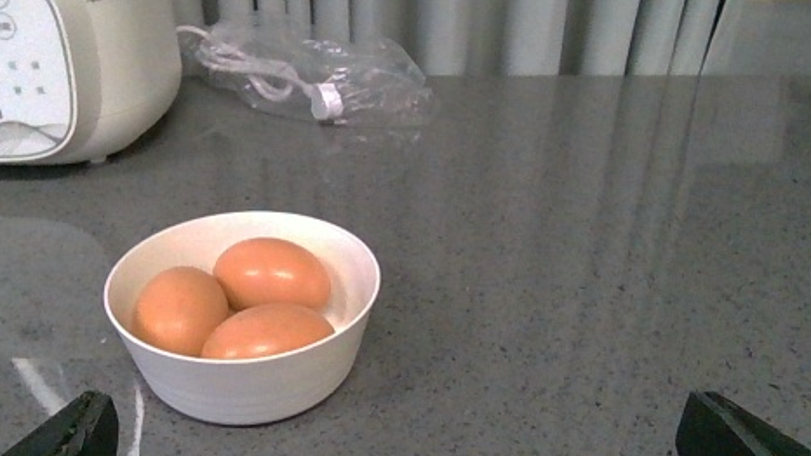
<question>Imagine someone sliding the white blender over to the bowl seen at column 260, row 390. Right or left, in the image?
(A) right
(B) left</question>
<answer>A</answer>
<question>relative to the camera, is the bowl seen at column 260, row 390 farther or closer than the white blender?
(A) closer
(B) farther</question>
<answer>A</answer>
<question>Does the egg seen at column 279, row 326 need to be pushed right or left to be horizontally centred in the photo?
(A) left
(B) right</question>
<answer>B</answer>
